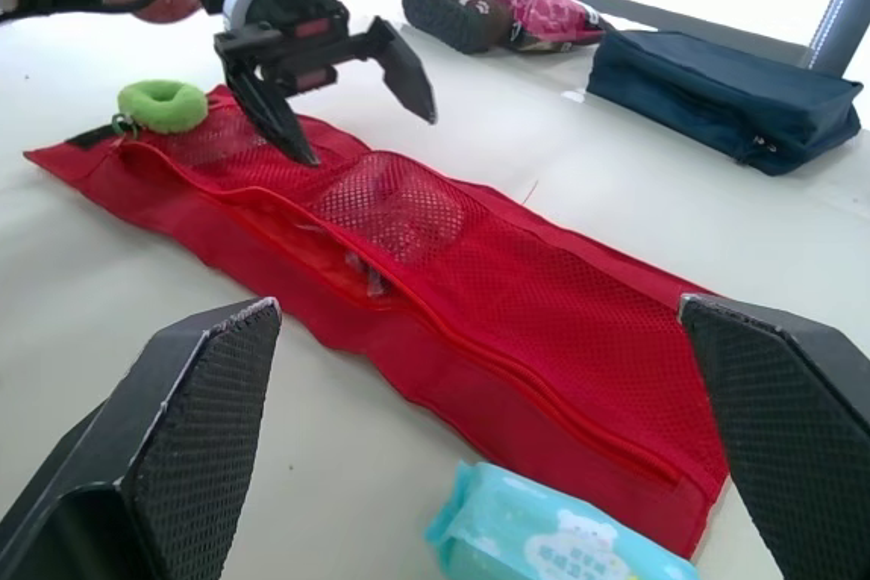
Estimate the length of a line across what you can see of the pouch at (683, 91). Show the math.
Actual size ≈ 24.6 cm
Edges: (593, 66), (848, 138)
Apparent size = √((848 - 593)² + (138 - 66)²) = 265 px
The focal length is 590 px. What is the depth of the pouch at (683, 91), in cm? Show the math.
Distance = focal length × actual size / apparent size = 590 × 24.6 / 265 = 54.8 cm
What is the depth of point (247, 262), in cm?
35.5
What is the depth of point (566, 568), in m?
0.203
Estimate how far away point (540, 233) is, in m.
0.393
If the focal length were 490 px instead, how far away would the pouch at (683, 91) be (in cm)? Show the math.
Distance = focal length × actual size / apparent size = 490 × 24.6 / 265 = 45.5 cm
